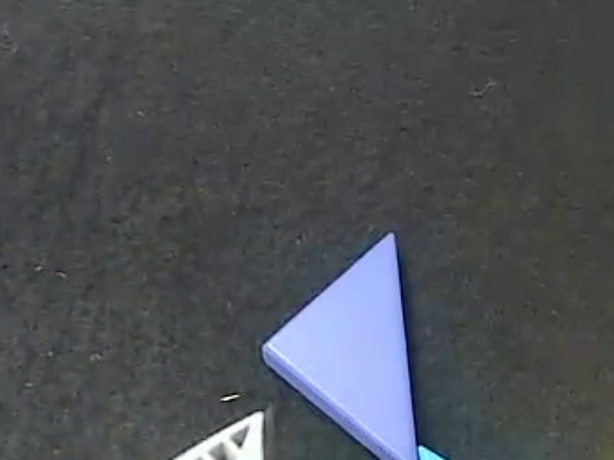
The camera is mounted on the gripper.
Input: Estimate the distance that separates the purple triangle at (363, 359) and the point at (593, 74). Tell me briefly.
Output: Straight line: 0.123m.
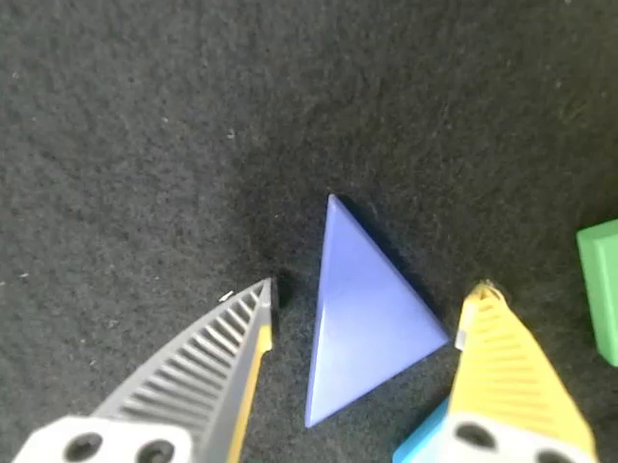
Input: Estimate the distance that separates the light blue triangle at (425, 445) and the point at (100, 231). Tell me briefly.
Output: Straight line: 0.107m.
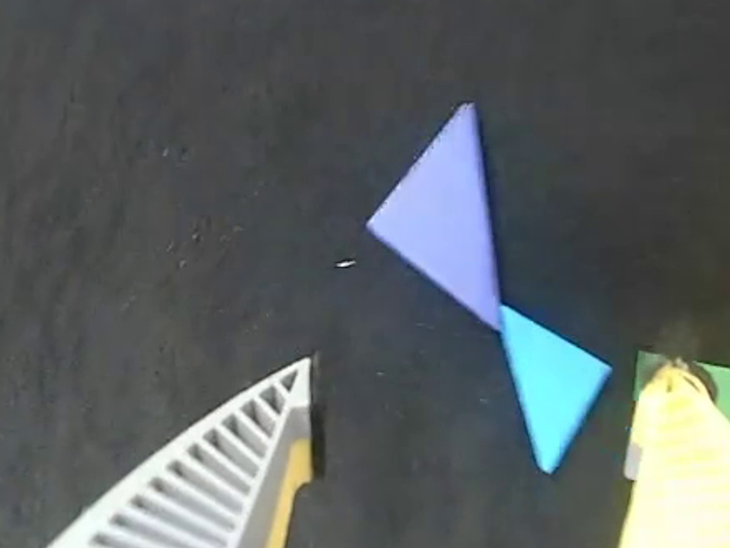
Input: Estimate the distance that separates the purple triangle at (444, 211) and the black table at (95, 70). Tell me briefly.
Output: Straight line: 0.117m.
